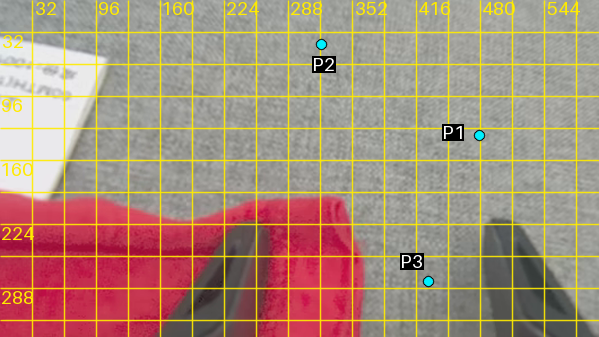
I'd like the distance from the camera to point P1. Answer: 110mm
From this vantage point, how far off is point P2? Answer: 118mm
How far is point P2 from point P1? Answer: 38mm
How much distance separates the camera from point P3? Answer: 95mm
